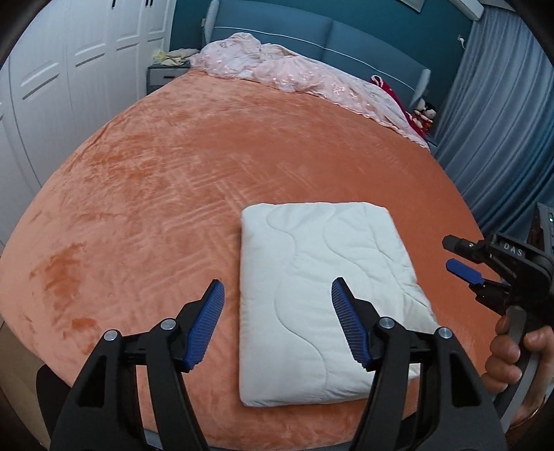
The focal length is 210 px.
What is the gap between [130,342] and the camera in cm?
6.3

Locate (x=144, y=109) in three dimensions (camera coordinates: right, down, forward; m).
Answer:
(-0.513, -0.452, 0.622)

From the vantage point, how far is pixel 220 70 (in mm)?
1027

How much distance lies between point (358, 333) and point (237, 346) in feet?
0.808

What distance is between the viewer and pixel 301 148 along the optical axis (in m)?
0.650

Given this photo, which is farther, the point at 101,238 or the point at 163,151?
the point at 163,151

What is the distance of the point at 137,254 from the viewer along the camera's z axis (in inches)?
12.23

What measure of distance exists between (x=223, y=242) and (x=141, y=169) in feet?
0.966

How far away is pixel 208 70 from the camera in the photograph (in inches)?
40.89

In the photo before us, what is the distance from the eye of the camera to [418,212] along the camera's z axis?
0.617 metres

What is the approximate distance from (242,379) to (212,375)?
0.063 metres

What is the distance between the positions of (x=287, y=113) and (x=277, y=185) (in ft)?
1.655

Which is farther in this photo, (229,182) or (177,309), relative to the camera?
(229,182)

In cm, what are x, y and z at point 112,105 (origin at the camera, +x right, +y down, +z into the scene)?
(-119.1, -87.3, 101.2)

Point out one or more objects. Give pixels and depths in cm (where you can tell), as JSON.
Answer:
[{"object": "pink crumpled quilt", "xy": [294, 72], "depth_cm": 107.7}, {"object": "dark nightstand", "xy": [162, 74], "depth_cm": 125.9}, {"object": "orange bed cover", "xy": [155, 190], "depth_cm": 40.7}, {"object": "cream quilted garment", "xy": [329, 260]}]

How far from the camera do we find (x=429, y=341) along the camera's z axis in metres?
0.063

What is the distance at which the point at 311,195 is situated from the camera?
512 millimetres
